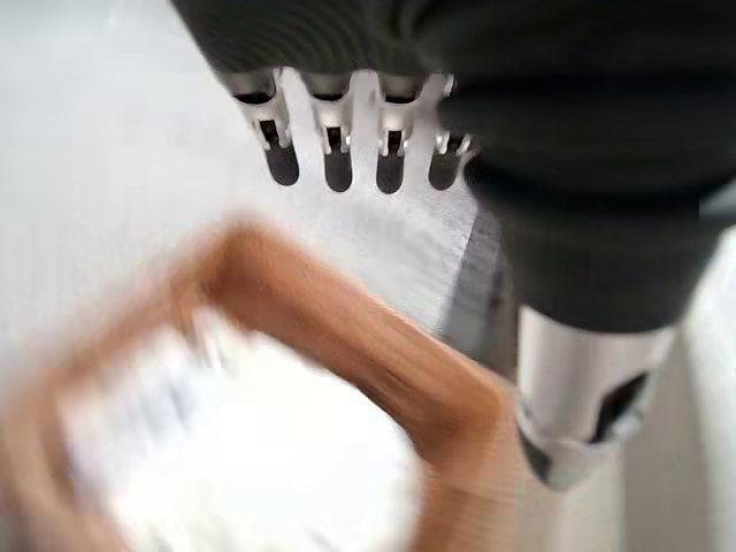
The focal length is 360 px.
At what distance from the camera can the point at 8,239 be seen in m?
0.500

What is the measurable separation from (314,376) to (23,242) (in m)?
0.468

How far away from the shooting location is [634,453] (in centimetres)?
37.6

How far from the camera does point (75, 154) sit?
630mm

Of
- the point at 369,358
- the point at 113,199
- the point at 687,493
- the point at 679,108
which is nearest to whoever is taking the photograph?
the point at 679,108

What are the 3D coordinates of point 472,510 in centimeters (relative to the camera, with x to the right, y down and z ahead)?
(9.3, 21.0, 35.1)

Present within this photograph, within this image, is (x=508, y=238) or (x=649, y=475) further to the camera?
(x=649, y=475)

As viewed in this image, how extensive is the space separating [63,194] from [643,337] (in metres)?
0.769

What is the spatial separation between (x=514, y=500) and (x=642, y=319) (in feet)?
1.165

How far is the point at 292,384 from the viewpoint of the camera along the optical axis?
41.6 centimetres

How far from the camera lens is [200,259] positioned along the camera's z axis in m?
0.350

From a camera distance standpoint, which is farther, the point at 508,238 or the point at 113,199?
the point at 113,199

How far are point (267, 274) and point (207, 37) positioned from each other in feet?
1.243

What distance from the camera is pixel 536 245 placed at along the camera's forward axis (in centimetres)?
6.4

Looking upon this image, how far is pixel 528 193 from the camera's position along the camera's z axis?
6.0cm

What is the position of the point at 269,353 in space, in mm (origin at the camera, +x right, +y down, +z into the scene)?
(-128, 70, 429)

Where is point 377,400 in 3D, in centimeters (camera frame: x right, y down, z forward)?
(0.1, 13.4, 45.6)

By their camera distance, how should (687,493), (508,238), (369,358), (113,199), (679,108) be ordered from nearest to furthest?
1. (679,108)
2. (508,238)
3. (687,493)
4. (369,358)
5. (113,199)

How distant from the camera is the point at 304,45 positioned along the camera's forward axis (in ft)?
0.223

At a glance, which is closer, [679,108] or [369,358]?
[679,108]

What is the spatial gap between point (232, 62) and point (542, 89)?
6.1 centimetres

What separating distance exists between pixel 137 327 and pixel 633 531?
1.609 ft

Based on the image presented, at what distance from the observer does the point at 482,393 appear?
1.337 ft
